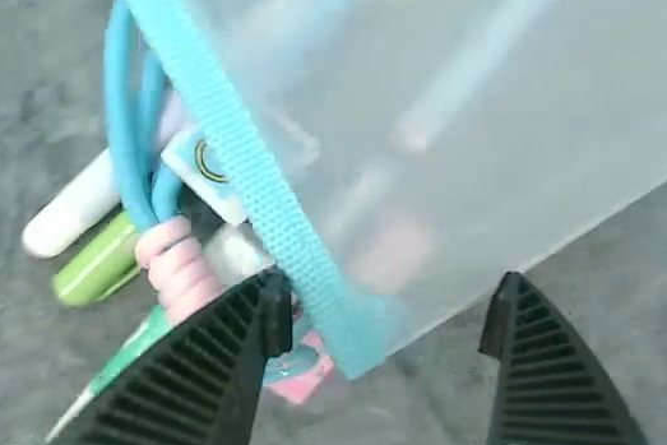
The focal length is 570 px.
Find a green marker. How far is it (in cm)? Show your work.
Position in the image: (95, 256)
Edge pixels: (64, 304), (137, 234)
Apparent size = √((137 − 64)² + (304 − 234)²) = 101 px
Real size ≈ 2.6 cm
Depth = focal length × real size ÷ apparent size = 570 × 2.6 ÷ 101 = 14.7 cm
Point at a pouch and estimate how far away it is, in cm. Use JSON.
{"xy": [490, 78], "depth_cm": 15.7}
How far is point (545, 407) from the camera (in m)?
0.088
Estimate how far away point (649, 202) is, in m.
0.171
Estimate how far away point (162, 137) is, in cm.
14.6
